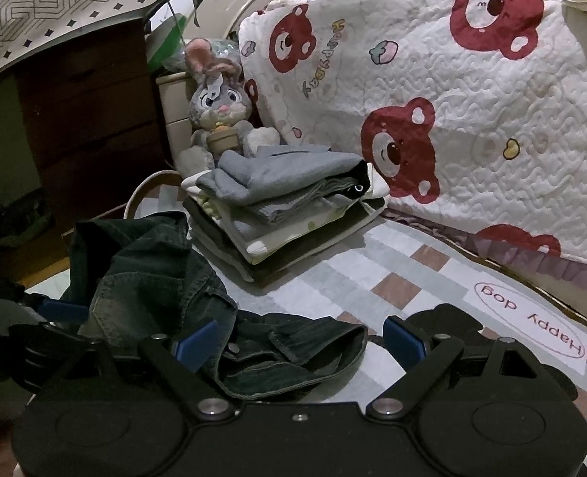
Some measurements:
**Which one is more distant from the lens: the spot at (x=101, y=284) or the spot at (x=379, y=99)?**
spot at (x=379, y=99)

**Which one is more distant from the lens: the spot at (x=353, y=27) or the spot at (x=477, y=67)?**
spot at (x=353, y=27)

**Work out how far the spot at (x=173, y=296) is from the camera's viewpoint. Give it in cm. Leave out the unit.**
37.7

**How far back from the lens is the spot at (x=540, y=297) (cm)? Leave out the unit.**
43.2

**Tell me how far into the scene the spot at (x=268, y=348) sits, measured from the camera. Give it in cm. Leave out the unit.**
38.2

